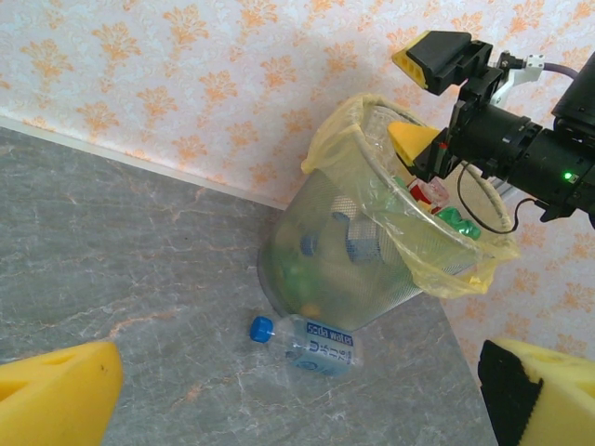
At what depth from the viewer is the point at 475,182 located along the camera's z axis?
54.2 centimetres

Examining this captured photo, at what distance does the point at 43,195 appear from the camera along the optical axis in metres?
0.47

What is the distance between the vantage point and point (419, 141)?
43.1cm

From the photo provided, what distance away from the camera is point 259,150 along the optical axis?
0.65m

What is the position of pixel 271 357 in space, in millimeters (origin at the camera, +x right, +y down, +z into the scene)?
(-29, 182, 498)

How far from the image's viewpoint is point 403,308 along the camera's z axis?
724 millimetres

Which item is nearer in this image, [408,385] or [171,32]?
[171,32]

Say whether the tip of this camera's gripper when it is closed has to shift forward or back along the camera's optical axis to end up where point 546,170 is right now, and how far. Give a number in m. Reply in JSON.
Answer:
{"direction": "forward", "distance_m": 0.216}

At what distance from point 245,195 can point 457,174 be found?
36.5 centimetres

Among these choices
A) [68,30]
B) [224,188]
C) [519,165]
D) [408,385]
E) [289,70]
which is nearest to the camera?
[519,165]

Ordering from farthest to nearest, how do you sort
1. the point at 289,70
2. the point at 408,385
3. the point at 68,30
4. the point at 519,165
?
1. the point at 408,385
2. the point at 289,70
3. the point at 68,30
4. the point at 519,165

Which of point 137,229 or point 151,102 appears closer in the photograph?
point 137,229

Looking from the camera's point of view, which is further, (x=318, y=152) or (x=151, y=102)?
(x=151, y=102)

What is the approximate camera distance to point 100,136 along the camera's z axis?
576mm

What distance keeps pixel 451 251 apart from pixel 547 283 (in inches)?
18.22

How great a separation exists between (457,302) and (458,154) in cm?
58.4

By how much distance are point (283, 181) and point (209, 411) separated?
430 mm

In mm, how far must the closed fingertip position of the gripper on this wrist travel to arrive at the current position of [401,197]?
293

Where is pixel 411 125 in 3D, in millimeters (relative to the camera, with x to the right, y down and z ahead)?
(145, -120, 445)

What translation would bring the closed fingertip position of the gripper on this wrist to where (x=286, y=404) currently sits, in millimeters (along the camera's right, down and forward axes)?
(-9, 197, 372)

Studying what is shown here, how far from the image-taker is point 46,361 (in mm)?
80

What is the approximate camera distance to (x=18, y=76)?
49.1cm

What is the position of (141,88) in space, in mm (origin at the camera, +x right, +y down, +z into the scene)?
(-221, -198, 532)

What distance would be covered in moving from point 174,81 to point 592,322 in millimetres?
790

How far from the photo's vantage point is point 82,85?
20.23 inches

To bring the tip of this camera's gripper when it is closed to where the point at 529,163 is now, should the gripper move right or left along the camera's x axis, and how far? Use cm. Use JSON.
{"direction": "right", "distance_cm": 20.5}

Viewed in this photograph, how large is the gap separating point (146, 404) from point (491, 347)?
39.2 centimetres
